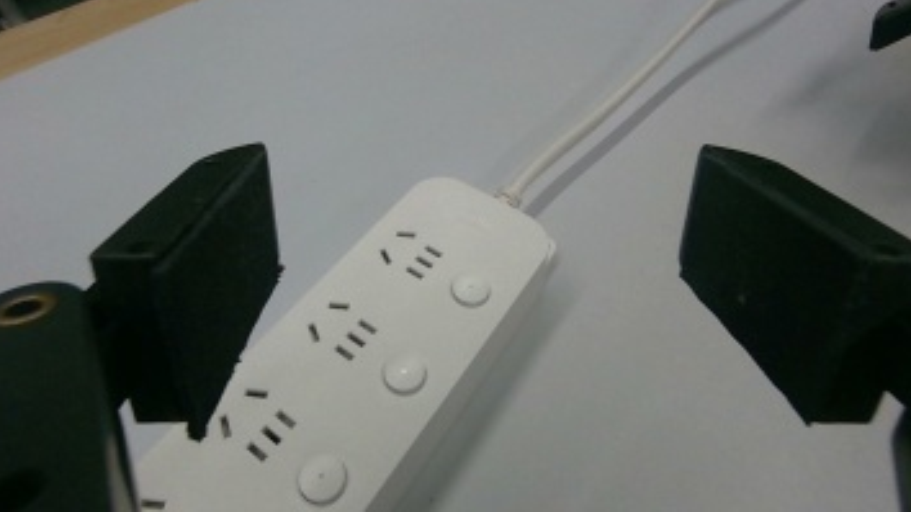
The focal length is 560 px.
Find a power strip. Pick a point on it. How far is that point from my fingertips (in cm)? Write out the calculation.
Where the fingertips would meet: pixel (490, 213), depth ≈ 11.2 cm
Power strip: pixel (353, 382), depth ≈ 19.3 cm
Ahead = object depth - fingertip depth = 19.3 - 11.2 = 8.1 cm
Right of the fingertips ≈ -4.0 cm
Down from the fingertips ≈ 6.0 cm
Distance = sqrt(ahead^2 + right^2 + down^2) = sqrt(8.1^2 + (-4.0)^2 + 6.0^2) = 10.8 cm
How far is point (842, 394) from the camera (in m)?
0.074
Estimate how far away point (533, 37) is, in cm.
39.7
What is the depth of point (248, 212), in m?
0.093
